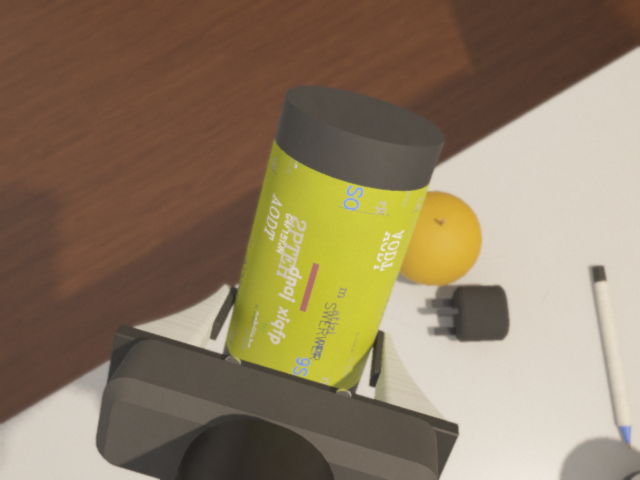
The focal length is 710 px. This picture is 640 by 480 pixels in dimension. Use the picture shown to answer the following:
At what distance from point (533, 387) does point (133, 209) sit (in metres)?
0.884

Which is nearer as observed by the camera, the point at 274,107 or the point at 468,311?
the point at 468,311

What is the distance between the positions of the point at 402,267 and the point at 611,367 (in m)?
0.175

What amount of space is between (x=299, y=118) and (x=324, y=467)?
103 mm

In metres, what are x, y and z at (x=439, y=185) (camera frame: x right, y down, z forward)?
(0.098, -0.045, 0.580)

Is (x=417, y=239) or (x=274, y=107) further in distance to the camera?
(x=274, y=107)

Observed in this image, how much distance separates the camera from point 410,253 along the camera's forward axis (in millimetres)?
504

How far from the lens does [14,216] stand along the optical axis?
1241mm

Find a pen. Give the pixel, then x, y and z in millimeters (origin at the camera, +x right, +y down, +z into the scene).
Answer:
(612,352), at (220, 84, 530)

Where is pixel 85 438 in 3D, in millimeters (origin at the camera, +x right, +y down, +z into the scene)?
(-171, 145, 517)

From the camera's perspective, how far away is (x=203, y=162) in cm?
127.7

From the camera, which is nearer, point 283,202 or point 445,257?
point 283,202

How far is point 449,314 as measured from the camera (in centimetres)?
51.7

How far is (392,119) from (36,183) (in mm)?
1156

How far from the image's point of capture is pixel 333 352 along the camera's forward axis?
0.796ft

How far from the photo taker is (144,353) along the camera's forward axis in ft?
0.644

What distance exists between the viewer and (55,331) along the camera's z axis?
3.875 feet

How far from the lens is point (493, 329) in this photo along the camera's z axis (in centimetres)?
51.0
